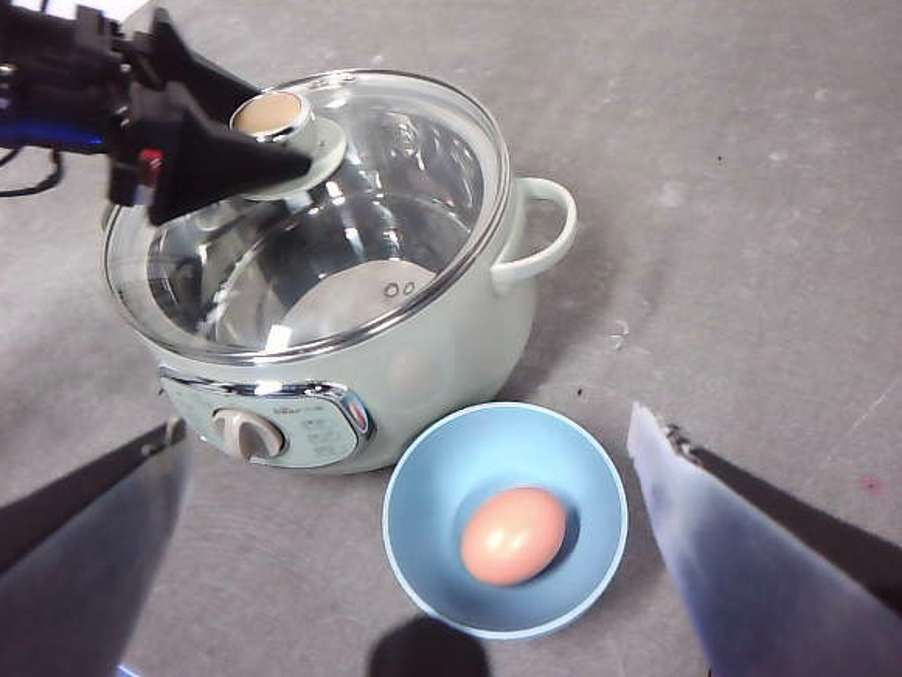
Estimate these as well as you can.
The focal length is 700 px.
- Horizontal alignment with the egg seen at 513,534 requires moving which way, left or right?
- Aligning the TCP with the egg seen at 513,534 requires a shift to the right.
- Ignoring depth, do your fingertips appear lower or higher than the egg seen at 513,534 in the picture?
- The fingertips are higher in the picture.
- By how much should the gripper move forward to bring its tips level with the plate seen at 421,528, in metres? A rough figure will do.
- The approach-axis offset between the TCP and the plate seen at 421,528 is 0.19 metres.
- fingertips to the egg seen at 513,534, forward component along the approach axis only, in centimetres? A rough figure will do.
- Depth-wise, along the approach, the egg seen at 513,534 lies in front of the fingers by 17 centimetres.
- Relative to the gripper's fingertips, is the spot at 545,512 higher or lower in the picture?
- In the picture, the spot at 545,512 appears lower than the gripper's fingertips.
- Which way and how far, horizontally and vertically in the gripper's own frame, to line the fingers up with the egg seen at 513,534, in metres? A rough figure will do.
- The in-plane displacement from the gripper axis to the egg seen at 513,534 amounts to 0.05 metres right and 0.17 metres down.
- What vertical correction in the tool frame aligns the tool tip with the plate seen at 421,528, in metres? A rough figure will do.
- The up/down move of the end effector in its own frame that lines it up with the plate seen at 421,528 is 0.18 metres down.
